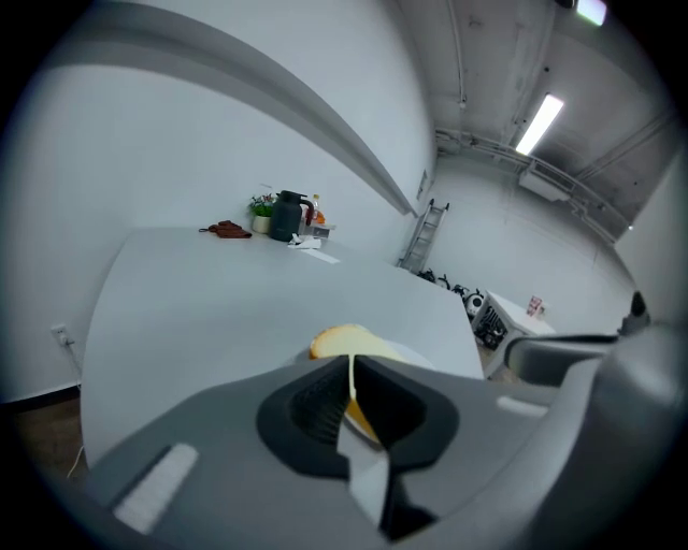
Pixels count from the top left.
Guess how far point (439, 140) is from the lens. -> 234.6 cm
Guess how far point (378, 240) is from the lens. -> 222.6 cm
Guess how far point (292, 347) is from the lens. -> 19.5 cm
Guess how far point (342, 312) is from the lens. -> 30.4 cm
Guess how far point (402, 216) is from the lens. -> 269.7 cm
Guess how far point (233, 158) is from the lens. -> 52.4 cm
